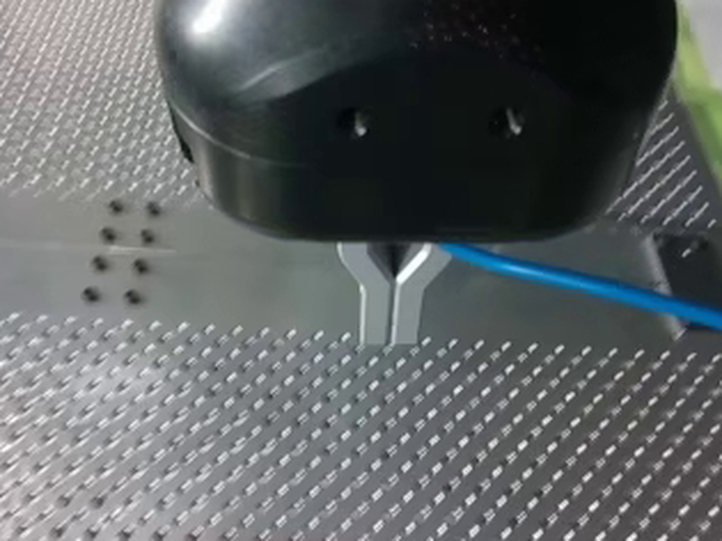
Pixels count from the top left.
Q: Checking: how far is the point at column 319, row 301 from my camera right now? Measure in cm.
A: 52.6 cm
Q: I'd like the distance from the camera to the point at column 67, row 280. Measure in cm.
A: 51.6 cm
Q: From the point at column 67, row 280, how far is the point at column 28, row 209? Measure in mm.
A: 83 mm
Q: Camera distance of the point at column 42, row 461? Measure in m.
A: 0.430 m
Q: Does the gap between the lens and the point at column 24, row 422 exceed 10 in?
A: yep
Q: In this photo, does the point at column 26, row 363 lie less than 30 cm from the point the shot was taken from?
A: nope
